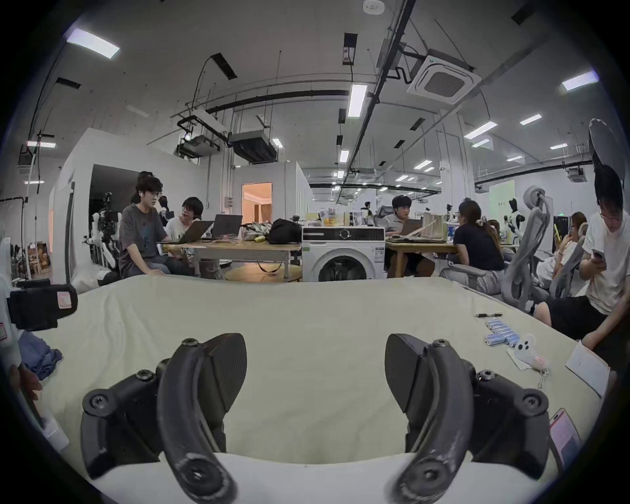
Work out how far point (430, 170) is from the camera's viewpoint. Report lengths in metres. Somewhere near 6.436 metres.
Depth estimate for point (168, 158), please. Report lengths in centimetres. Point (168, 158) sits about 374.4 centimetres away.
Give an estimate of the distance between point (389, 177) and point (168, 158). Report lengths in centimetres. Roughly 852.9 centimetres.
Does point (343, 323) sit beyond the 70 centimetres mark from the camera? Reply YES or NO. NO
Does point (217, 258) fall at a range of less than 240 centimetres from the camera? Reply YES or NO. YES
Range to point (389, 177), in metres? Maybe 7.691 metres.
